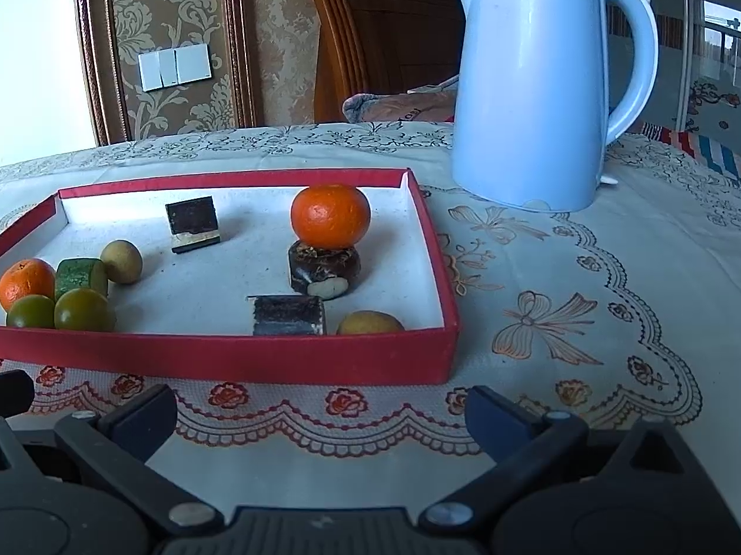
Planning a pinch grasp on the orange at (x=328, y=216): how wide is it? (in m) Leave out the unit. 0.043
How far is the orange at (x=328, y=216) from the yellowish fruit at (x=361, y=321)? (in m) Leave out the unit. 0.066
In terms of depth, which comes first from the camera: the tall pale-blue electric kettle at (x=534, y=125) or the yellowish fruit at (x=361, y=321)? yellowish fruit
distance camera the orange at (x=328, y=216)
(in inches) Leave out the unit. 9.0
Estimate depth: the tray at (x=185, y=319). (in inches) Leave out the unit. 9.4
